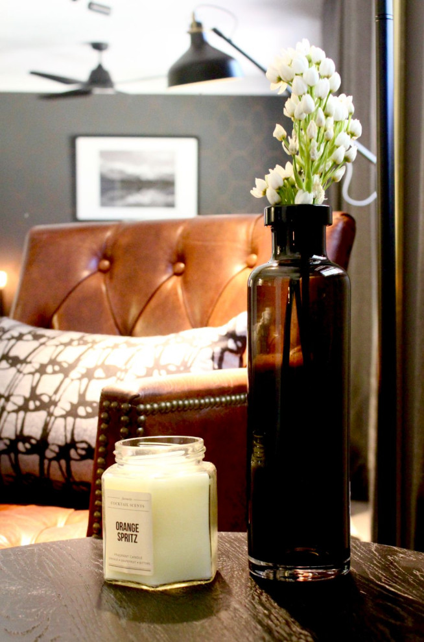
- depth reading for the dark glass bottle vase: 646 millimeters
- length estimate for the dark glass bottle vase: 243 millimeters
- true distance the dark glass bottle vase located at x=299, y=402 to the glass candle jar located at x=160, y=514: 115 millimeters
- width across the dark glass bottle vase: 64 millimeters
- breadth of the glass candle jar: 73 millimeters
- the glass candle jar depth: 641 millimeters
